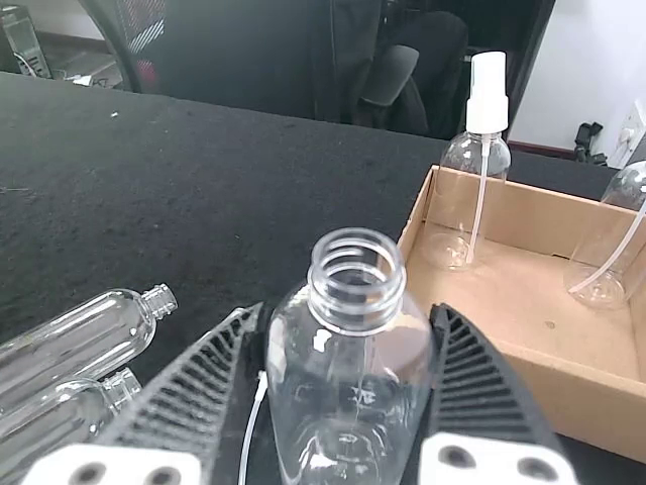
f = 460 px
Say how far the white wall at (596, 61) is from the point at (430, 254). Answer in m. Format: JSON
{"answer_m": 1.209}
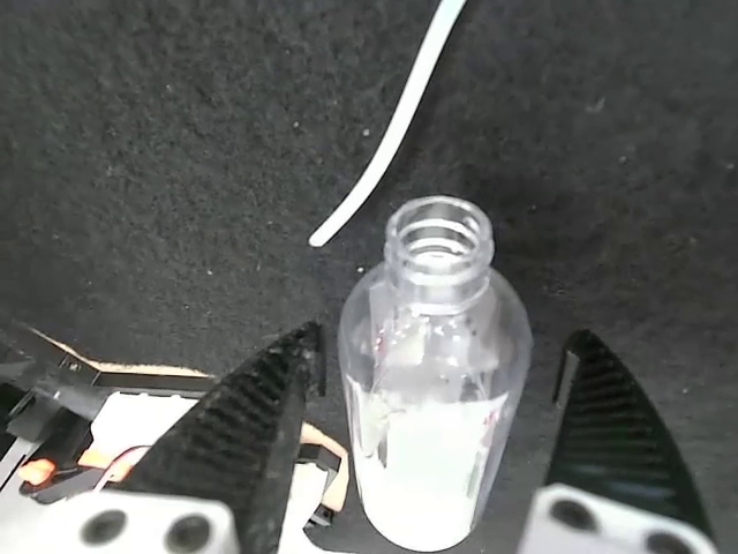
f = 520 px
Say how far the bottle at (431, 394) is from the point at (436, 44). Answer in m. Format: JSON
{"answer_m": 0.065}
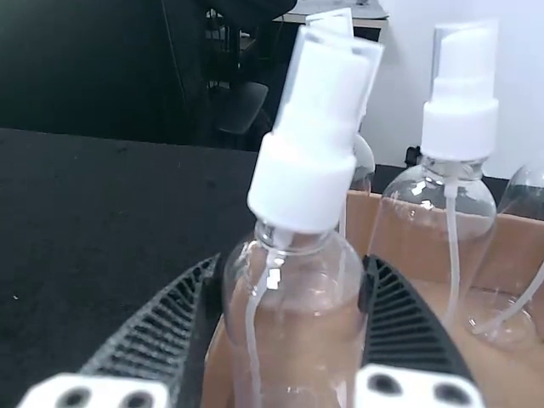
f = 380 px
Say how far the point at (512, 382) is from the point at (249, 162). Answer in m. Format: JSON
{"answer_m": 0.218}
